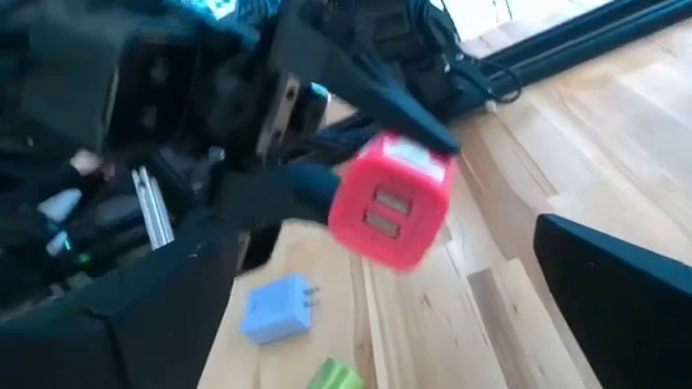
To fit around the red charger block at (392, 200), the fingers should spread 34mm.
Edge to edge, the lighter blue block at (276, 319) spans 62mm.
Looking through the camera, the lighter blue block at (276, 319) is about 353mm away.
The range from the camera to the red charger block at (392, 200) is 129mm.
